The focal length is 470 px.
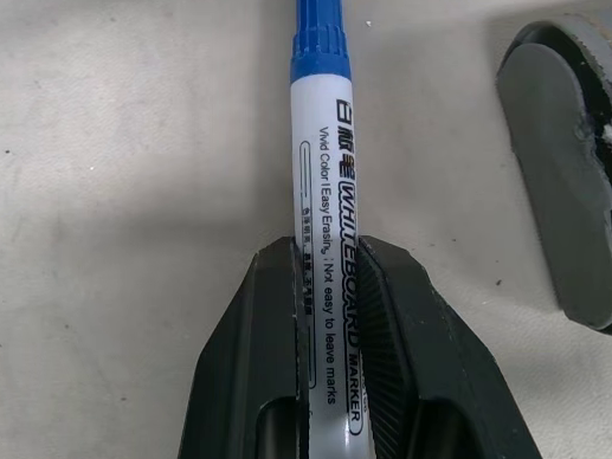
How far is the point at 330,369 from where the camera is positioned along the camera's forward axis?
9.0 cm

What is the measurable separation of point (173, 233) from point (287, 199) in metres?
0.027

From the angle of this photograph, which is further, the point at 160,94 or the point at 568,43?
the point at 160,94

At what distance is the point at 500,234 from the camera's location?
0.345 ft

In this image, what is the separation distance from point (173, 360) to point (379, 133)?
2.68 inches

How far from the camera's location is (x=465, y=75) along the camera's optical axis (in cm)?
11.1

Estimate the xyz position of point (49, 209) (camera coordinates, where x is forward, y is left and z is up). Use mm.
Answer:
(105, 59, 4)

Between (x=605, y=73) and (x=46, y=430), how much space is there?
0.128 meters

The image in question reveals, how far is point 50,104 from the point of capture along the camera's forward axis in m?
0.109

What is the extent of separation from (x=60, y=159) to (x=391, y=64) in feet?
0.268

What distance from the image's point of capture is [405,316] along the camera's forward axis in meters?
0.069

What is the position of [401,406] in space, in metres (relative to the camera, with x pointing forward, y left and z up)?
(0.063, -0.013, -0.024)

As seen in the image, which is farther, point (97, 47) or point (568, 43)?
point (97, 47)

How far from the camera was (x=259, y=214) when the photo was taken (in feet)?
0.344

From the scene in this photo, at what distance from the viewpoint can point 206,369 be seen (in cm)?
6.5

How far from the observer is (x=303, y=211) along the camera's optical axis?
3.66 inches

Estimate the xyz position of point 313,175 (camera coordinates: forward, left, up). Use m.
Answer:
(0.094, -0.001, 0.011)

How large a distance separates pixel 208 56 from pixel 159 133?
0.074 feet

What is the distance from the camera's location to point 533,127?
9.8cm
